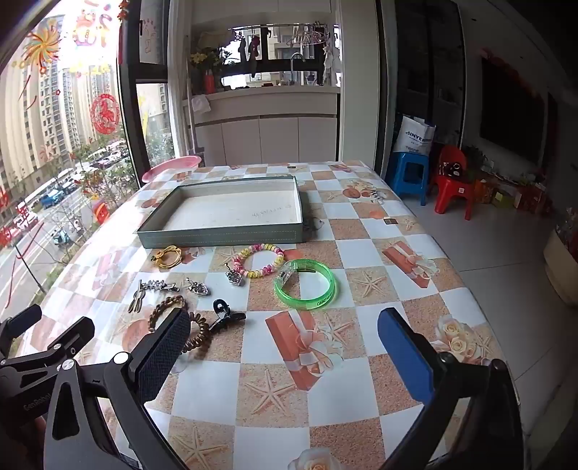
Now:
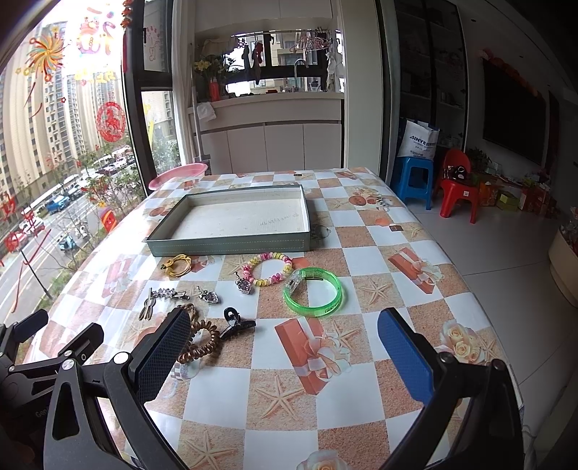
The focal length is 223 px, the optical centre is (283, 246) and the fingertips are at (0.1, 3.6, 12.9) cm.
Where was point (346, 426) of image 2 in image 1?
[339, 423]
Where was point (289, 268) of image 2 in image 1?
[281, 260]
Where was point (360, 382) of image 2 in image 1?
[354, 377]
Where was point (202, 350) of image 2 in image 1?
[190, 343]
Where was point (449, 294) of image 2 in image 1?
[445, 288]
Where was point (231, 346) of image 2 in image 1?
[220, 339]
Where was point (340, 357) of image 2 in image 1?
[333, 351]
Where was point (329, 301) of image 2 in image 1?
[322, 293]
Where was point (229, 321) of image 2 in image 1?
[218, 314]
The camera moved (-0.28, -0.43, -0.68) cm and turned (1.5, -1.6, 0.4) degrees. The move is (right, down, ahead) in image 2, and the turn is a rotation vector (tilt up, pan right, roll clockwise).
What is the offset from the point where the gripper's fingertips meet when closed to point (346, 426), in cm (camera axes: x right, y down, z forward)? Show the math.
In image 1: (339, 423)
Lens distortion: too large to triangulate
Estimated depth ≈ 14.4 cm
Right of the camera ≈ 5.7 cm
Down from the camera ≈ 16.0 cm
From the fingertips = (right, down, depth) - fingertips = (5.7, 16.0, 14.4) - (0.1, 3.6, 12.9) = (5.6, 12.4, 1.5) cm
Would closing now pinch that exact spot? no
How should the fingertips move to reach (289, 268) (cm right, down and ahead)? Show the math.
In image 1: (281, 260)
Lens distortion: small
Corrected for the turn = (281, 260) rotated by (-1.5, 1.6, -0.4) degrees = (287, 266)
Shift in x = 287 - 289 = -2 px, too small to triangulate
Estimated depth ≈ 31.4 cm
Right of the camera = (x - centre x) * depth / focal length = (289 - 283) * 31.4 / 223 = 0.8 cm
Down from the camera = (y - centre y) * depth / focal length = (268 - 246) * 31.4 / 223 = 3.1 cm
From the fingertips = (right, down, depth) - fingertips = (0.8, 3.1, 31.4) - (0.1, 3.6, 12.9) = (0.7, -0.5, 18.5) cm
Would closing now pinch that exact spot? no
